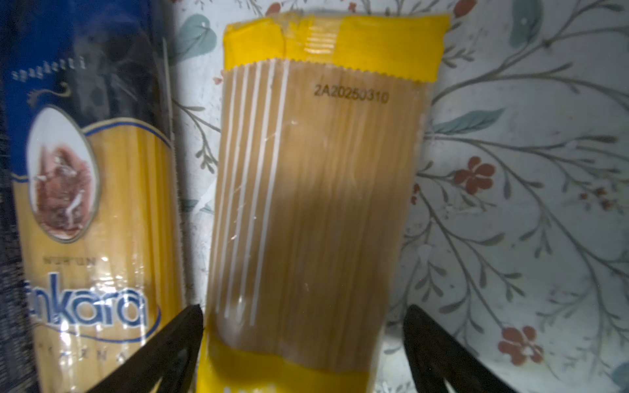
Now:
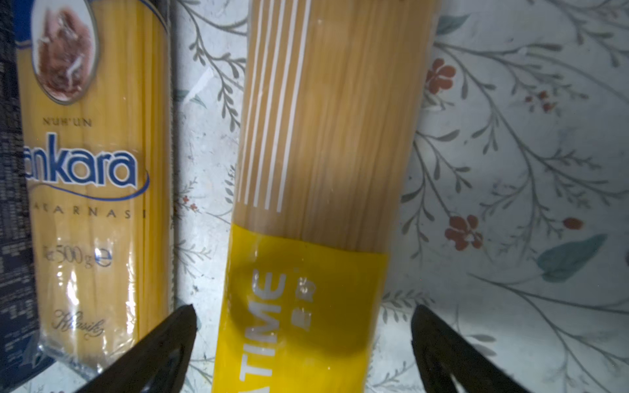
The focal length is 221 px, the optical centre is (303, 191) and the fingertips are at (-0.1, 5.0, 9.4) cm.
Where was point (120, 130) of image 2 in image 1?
[126, 267]
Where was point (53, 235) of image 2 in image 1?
[60, 381]
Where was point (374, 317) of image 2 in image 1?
out of view
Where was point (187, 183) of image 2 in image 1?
[202, 298]
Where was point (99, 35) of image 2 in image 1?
[98, 168]
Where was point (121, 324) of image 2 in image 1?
out of view
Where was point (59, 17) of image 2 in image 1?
[55, 155]
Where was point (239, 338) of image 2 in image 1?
out of view
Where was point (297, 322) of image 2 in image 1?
out of view
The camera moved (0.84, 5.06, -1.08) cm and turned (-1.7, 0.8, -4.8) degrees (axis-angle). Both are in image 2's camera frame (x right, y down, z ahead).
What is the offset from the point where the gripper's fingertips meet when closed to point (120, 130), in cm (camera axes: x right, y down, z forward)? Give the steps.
Same point in image 1: (126, 267)
Lens distortion: small
Corrected for the turn = (126, 267) rotated by (1.7, -0.8, 4.8) degrees = (117, 245)
Disparity in y = 245 - 130 = 115 px
Pixels from centre = 245 - 191 = 54 px
Depth = (focal length * move down - pixels from centre * move ahead) / disparity = (221 * 5.06 - 54 * (-1.08)) / 115 = (1118.26 - (-58.32)) / 115 = 1176.58 / 115 = 10.2 cm
Right of the camera: about -8.5 cm
Down from the camera: about -2.7 cm
From the fingertips = (right, down, depth) - fingertips = (-8.5, -2.7, 10.2) - (-0.1, 5.0, 9.4) = (-8.4, -7.7, 0.8) cm
Between the fingers? no
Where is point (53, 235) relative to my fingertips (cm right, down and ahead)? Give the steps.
Same point in image 1: (60, 381)
Lens distortion: small
Corrected for the turn = (60, 381) rotated by (1.7, -0.8, 4.8) degrees = (44, 352)
Disparity in y = 352 - 235 = 117 px
Pixels from centre = 352 - 191 = 161 px
Depth = (focal length * move down - pixels from centre * move ahead) / disparity = (221 * 5.06 - 161 * (-1.08)) / 117 = (1118.26 - (-173.88)) / 117 = 1292.14 / 117 = 11.0 cm
Right of the camera = (x - centre x) * depth / focal length = (53 - 303) * 11.0 / 221 = -12.4 cm
Down from the camera = (y - centre y) * depth / focal length = (235 - 191) * 11.0 / 221 = 2.2 cm
From the fingertips = (right, down, depth) - fingertips = (-12.4, 2.2, 11.0) - (-0.1, 5.0, 9.4) = (-12.3, -2.8, 1.6) cm
Between the fingers? no
